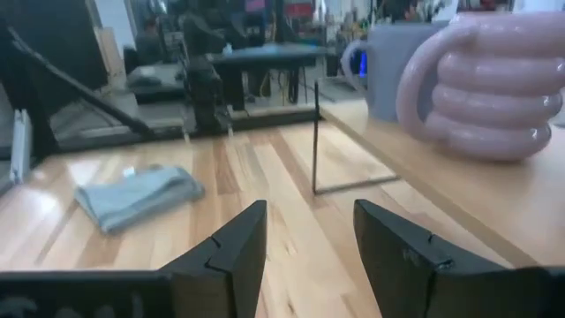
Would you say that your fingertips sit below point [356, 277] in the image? no
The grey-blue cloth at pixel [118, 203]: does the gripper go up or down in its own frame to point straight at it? down
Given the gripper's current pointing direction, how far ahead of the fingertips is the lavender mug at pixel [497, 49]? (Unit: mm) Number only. 112
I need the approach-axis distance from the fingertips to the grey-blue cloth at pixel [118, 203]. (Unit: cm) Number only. 28.8
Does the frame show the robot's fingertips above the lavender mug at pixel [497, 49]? no
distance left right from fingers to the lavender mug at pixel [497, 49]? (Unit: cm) right 13.5
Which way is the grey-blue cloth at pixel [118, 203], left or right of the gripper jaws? left
